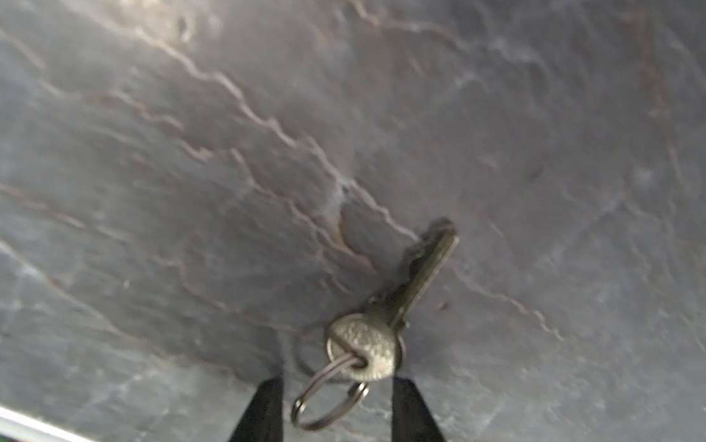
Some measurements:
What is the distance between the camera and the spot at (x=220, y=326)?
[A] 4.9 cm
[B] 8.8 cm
B
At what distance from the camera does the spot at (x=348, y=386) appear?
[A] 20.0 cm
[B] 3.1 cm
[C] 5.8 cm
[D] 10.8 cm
D
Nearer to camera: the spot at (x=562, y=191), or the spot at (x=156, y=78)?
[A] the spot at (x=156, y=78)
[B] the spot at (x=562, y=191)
A
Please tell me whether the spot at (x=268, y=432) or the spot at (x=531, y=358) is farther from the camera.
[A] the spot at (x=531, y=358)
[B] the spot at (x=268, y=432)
A
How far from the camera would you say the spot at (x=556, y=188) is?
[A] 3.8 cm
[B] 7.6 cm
B
